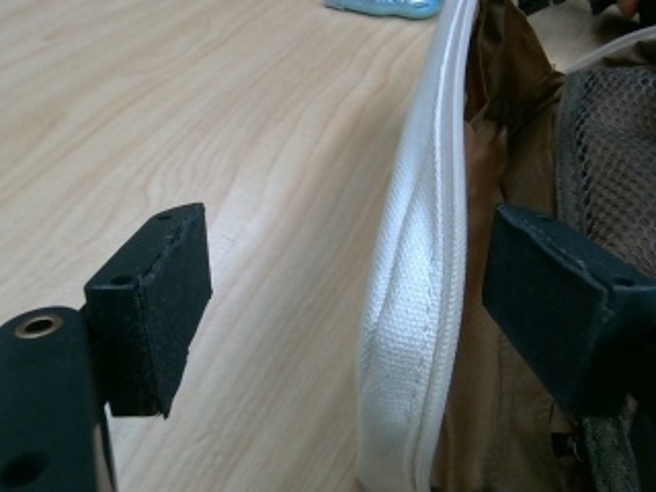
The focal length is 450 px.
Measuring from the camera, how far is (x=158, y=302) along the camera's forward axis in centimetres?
7.8

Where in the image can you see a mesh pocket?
[648,173]

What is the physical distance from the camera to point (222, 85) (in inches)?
10.35

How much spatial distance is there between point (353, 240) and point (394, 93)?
121mm

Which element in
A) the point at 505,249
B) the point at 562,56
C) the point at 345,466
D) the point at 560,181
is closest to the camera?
the point at 505,249

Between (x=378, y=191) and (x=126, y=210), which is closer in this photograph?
(x=126, y=210)

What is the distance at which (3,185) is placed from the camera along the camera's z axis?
20.2 centimetres

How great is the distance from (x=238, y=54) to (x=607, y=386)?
0.901 ft

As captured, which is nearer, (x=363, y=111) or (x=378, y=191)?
(x=378, y=191)

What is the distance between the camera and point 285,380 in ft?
0.552

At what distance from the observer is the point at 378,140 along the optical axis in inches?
9.92

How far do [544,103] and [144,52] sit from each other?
0.759 ft

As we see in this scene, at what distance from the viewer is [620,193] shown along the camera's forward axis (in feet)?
0.511

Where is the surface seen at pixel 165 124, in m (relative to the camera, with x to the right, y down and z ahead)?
(-0.088, -0.066, 0.238)

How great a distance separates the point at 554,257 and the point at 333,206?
146 millimetres

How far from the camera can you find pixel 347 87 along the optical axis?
0.278 meters

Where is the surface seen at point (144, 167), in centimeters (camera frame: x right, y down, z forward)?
(-9.2, -3.9, 21.9)

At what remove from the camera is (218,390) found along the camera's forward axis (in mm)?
163
